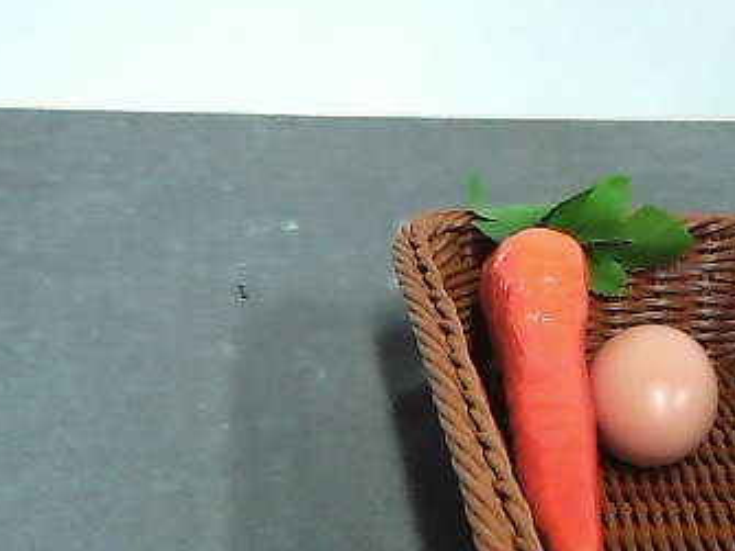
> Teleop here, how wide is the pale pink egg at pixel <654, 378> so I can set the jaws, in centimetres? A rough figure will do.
Maybe 4 centimetres.
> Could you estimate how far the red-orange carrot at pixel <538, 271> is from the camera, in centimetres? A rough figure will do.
It's roughly 35 centimetres from the lens.
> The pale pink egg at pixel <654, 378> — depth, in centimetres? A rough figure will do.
Estimated at 33 centimetres.
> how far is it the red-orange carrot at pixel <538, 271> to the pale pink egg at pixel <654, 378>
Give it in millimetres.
About 55 millimetres.
